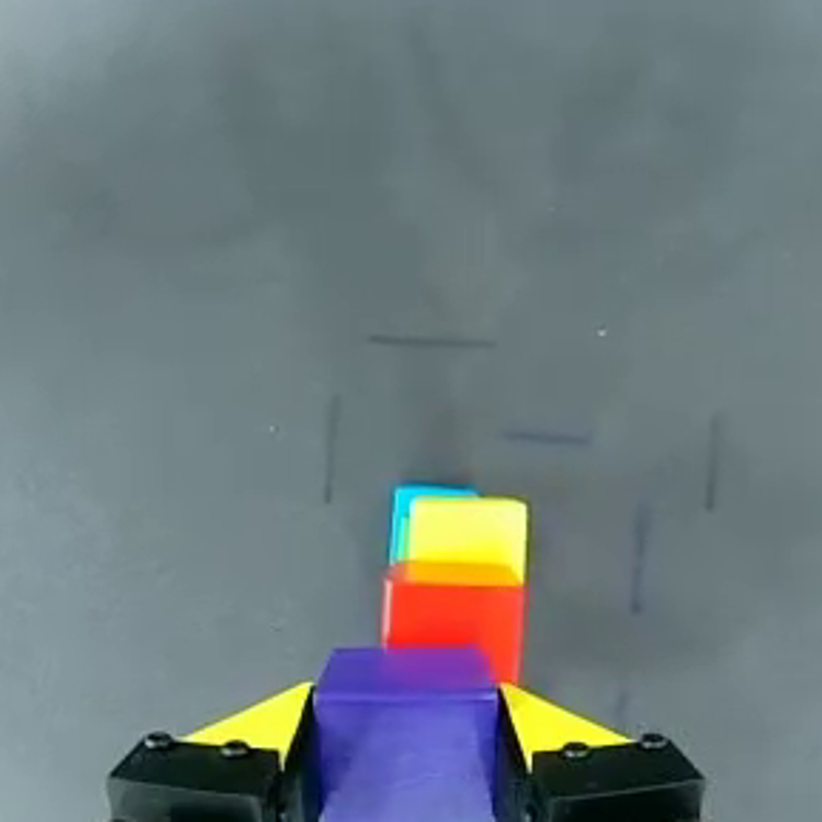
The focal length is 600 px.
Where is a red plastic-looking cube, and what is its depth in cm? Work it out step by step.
Pixel: (439, 607)
Edge pixels: (382, 617), (521, 626)
Span in the image = sqrt((521 - 382)**2 + (626 - 617)**2) = 139 px
True span ~ 3.1 cm
Distance from the camera = focal length * true span / span in the image = 600 * 3.1 / 139 = 13.4 cm
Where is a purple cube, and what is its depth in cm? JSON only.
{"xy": [405, 715], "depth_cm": 9.8}
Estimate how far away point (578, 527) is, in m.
0.237
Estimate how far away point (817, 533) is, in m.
0.232
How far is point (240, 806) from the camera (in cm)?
7.0
